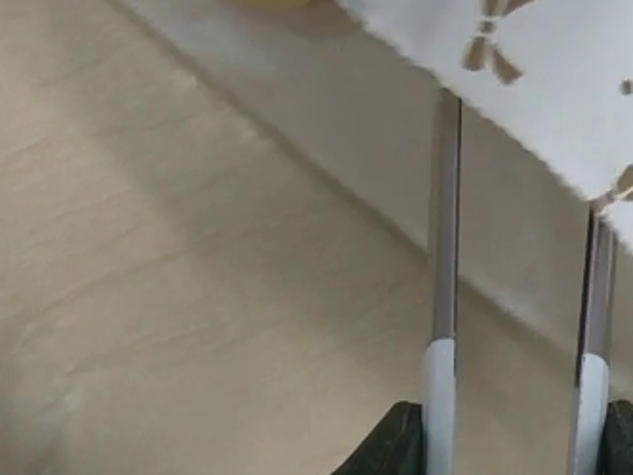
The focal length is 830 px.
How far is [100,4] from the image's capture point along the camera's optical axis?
11.32 inches

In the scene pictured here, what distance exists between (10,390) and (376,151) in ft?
0.444

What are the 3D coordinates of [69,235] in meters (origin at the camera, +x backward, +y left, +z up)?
(-0.282, 0.073, -0.001)

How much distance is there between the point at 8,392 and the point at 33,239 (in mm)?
48

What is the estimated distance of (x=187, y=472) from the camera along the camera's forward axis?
0.274 m

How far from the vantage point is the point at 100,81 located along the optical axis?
286 mm

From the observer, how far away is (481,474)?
0.873 feet

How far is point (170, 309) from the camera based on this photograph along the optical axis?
0.278m

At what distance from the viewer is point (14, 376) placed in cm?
28.0

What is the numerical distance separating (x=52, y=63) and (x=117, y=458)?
0.407ft

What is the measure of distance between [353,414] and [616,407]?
0.492 ft

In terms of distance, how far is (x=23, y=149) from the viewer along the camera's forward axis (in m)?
0.285

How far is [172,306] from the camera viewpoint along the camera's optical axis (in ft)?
0.913

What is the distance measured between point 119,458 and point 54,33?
0.133m

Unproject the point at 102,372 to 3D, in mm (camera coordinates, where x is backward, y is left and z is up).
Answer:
(-278, 65, -43)

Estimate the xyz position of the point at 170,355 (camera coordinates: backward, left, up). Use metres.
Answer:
(-0.277, 0.044, -0.038)

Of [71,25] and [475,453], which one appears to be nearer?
[475,453]

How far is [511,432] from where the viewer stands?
26.7 cm

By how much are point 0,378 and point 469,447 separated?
0.484 ft
